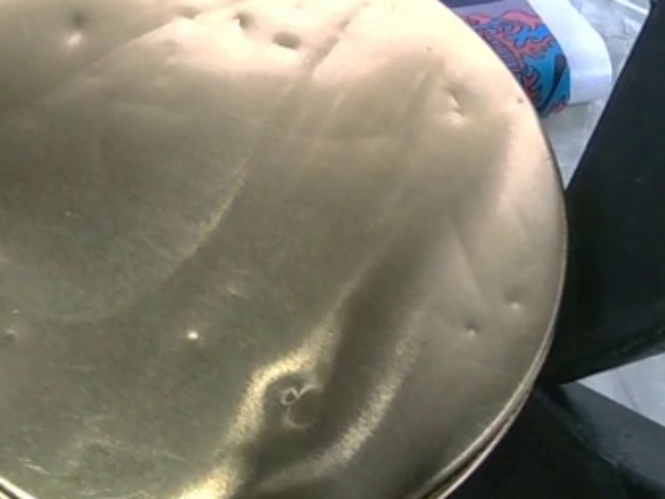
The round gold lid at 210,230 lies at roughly 8.6 cm from the camera.
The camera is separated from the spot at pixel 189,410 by 7.8 cm.
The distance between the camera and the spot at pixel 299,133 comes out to 9.2 cm.
